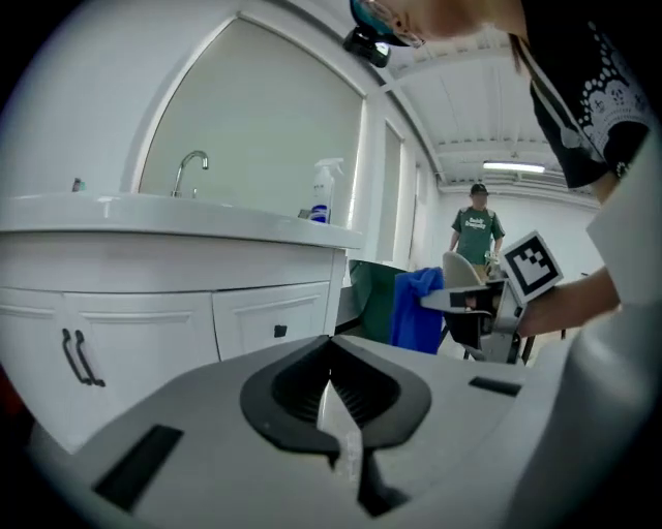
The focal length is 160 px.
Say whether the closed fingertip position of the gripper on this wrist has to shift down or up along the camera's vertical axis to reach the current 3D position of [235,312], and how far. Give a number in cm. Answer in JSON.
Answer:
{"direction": "down", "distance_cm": 4.7}

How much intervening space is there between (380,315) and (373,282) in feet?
0.746

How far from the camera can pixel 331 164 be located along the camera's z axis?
1.508 ft

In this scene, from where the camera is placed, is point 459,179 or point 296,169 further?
point 459,179

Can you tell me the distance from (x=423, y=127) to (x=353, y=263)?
7.901 feet

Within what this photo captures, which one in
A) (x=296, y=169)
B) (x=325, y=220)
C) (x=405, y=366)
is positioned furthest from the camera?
(x=296, y=169)

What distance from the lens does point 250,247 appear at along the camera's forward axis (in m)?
0.276

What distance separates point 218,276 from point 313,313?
25.4cm

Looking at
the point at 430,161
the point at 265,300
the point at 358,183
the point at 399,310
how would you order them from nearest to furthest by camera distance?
the point at 399,310 < the point at 265,300 < the point at 358,183 < the point at 430,161

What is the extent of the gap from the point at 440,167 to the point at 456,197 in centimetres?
97.8

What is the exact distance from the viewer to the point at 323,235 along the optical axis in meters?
0.336

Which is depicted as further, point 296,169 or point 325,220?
point 296,169

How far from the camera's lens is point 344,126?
1.206 m

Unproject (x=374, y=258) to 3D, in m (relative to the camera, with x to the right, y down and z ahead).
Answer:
(0.442, -0.020, 1.439)

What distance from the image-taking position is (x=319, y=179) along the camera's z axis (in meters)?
0.454

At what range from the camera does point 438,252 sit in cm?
306.3

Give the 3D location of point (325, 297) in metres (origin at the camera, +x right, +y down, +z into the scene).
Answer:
(-0.008, 0.100, 0.424)

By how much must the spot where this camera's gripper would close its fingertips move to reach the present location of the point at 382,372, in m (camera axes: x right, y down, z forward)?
(0.017, -0.002, -0.050)

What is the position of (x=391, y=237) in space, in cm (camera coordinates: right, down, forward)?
(87.8, -33.1, 206.2)

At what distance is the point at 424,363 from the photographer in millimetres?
64

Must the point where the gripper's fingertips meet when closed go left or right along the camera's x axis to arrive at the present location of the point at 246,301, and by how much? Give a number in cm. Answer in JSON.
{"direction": "left", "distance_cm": 16.7}

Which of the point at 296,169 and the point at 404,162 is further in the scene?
the point at 404,162

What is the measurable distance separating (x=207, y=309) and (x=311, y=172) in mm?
1126

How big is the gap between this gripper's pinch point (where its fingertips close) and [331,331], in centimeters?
39.7

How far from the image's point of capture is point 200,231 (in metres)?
0.184

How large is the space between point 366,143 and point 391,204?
0.841 m

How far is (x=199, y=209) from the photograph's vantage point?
17.8 centimetres
